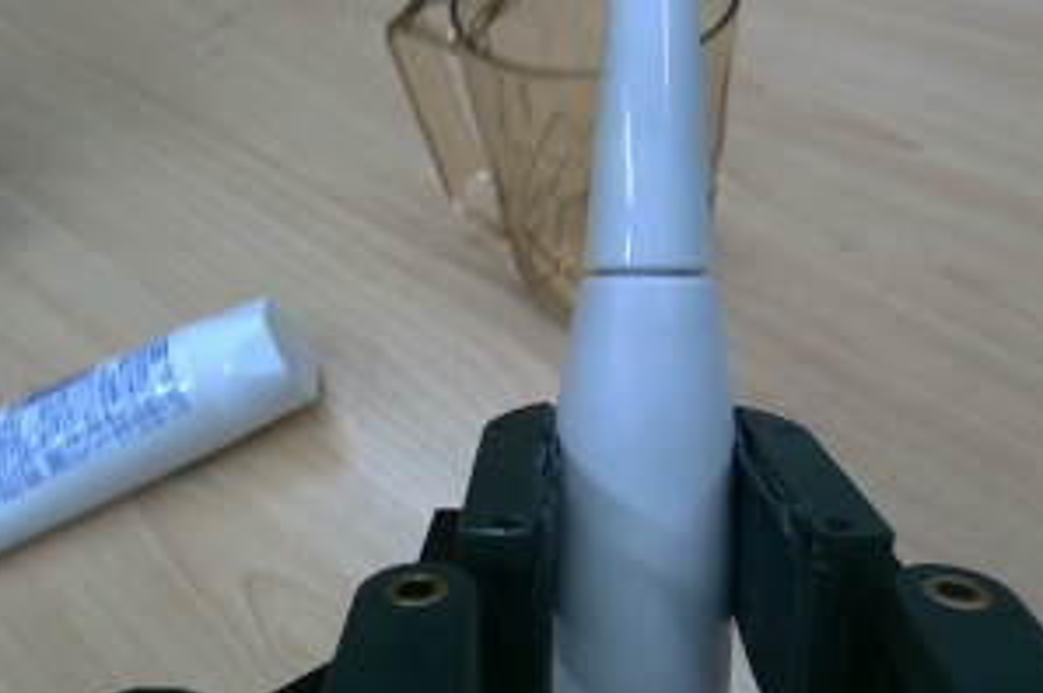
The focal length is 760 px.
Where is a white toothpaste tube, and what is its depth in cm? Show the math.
Pixel: (57, 449)
Opposite edges: (29, 395), (86, 512)
Span in the image = √((86 − 29)² + (512 − 395)²) = 130 px
Physical span ≈ 4.1 cm
Depth = focal length × physical span / span in the image = 760 × 4.1 / 130 = 24.0 cm
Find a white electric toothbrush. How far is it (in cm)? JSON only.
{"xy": [638, 351], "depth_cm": 9.0}
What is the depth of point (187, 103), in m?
0.36
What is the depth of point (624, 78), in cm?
9.2
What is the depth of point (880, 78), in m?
0.32
